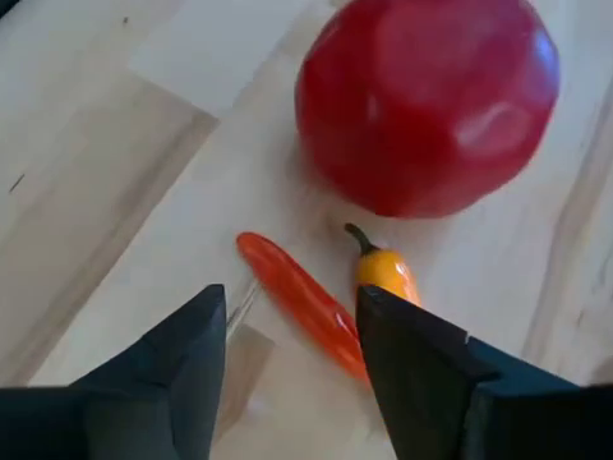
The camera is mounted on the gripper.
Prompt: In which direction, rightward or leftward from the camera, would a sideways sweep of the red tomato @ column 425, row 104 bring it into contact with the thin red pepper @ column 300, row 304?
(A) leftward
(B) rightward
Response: A

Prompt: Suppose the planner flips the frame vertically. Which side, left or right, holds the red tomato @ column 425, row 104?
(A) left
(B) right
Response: B

